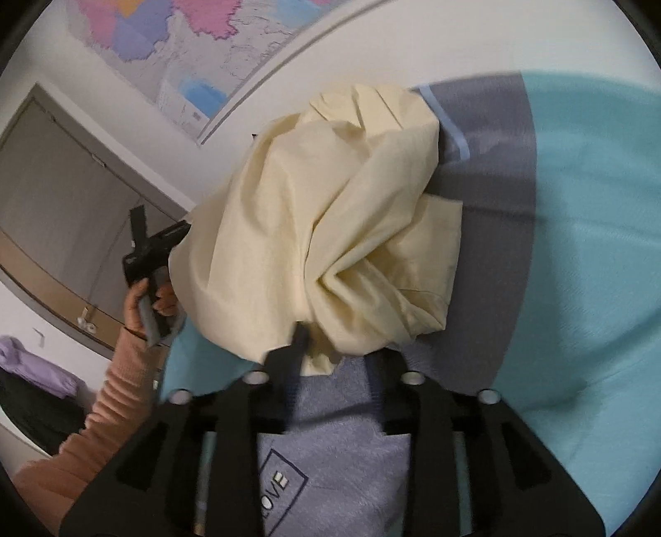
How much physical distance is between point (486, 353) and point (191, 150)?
77.1cm

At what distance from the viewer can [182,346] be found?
345mm

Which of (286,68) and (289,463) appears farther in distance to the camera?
(286,68)

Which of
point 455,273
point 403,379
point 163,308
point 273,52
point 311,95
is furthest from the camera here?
point 163,308

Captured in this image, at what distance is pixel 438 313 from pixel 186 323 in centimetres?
38.9

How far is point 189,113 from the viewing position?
411 millimetres

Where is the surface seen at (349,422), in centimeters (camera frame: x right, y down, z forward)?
(1.1, 9.1, 13.1)

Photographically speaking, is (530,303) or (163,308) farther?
(163,308)

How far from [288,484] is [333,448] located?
0.166ft

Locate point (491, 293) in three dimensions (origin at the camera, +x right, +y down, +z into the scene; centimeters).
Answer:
(8.6, 1.3, 11.7)

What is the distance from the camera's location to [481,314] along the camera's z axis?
0.378ft

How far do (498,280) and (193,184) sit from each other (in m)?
1.04

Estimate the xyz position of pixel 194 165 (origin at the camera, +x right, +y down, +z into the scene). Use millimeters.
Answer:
(-438, -328, 687)

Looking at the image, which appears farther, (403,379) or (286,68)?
(286,68)

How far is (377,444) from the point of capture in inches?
4.47

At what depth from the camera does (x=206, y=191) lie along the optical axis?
0.88m

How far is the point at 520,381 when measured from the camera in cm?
8.5

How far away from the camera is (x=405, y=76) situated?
19.2cm

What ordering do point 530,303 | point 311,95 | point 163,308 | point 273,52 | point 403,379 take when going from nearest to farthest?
point 403,379, point 530,303, point 273,52, point 311,95, point 163,308

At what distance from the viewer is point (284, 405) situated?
68 millimetres

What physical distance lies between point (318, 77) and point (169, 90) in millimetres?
360

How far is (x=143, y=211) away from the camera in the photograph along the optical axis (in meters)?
0.34

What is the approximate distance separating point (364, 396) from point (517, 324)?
0.09m
